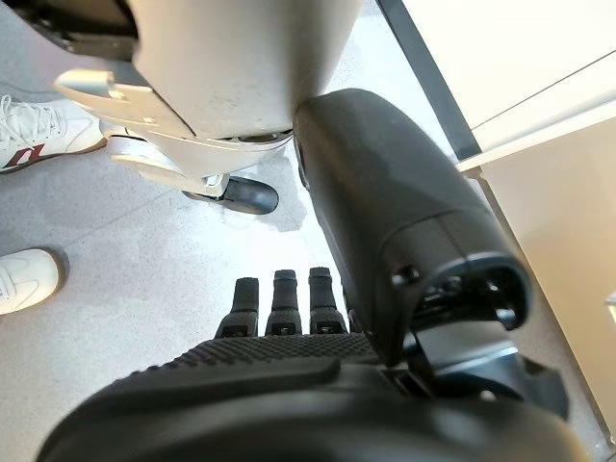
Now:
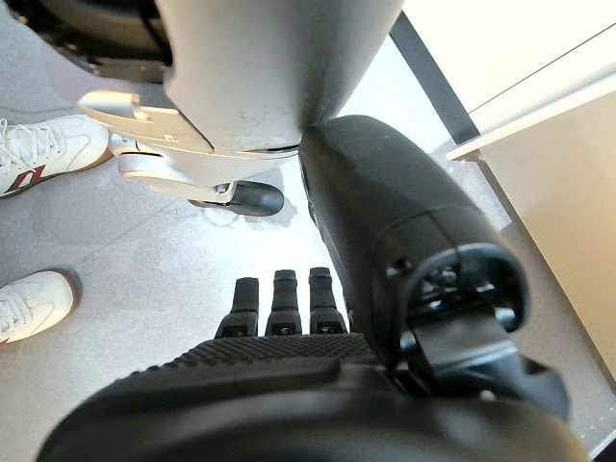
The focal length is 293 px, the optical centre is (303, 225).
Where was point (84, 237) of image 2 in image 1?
[76, 219]
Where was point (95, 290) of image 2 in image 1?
[82, 272]
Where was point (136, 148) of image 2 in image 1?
[125, 132]
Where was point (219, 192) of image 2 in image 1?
[209, 185]
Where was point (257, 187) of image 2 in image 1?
[252, 184]
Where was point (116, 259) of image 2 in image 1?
[106, 244]
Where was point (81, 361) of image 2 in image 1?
[60, 342]
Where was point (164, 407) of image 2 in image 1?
on the gripper
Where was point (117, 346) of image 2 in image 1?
[98, 330]
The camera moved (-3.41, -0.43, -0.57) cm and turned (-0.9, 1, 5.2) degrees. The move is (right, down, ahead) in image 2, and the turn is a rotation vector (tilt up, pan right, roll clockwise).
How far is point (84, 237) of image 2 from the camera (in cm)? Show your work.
Same point in image 1: (76, 219)
Lens distortion: small
Without the rotation = (76, 219) rotated by (0.9, -1, -5.2) degrees = (68, 235)
Disparity in x = 68 - 84 = -16 px
Pixels from centre = 68 - 303 = -235 px
Depth = (focal length * move right - pixels from centre * move ahead) / disparity = (293 * (-3.41) - (-235) * (-0.57)) / (-16) = (-999.13 - 133.95) / (-16) = -1133.08 / (-16) = 70.8 cm
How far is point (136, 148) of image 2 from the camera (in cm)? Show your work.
Same point in image 1: (125, 132)
Lens distortion: small
Without the rotation = (125, 132) rotated by (0.9, -1, -5.2) degrees = (109, 143)
Disparity in x = 109 - 136 = -27 px
Pixels from centre = 109 - 303 = -194 px
Depth = (focal length * move right - pixels from centre * move ahead) / disparity = (293 * (-3.41) - (-194) * (-0.57)) / (-27) = (-999.13 - 110.58) / (-27) = -1109.71 / (-27) = 41.1 cm
